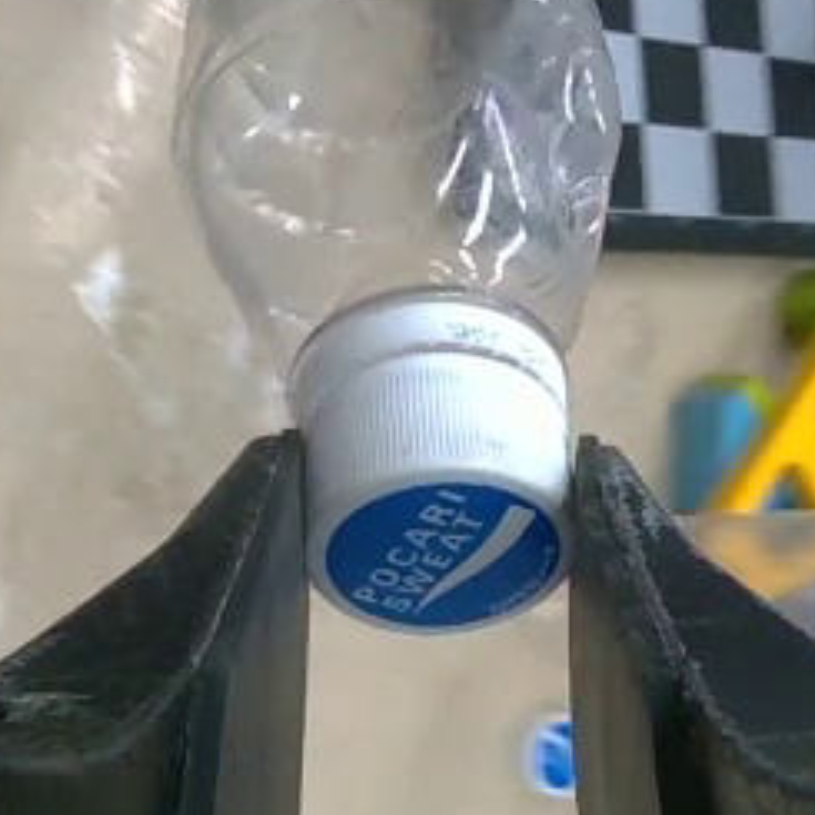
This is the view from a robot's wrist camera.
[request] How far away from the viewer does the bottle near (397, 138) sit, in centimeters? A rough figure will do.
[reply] Looks like 16 cm.
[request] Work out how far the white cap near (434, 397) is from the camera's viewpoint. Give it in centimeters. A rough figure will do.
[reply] The white cap near (434, 397) sits about 14 cm away.
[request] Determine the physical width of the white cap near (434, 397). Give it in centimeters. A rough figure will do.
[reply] 3 cm
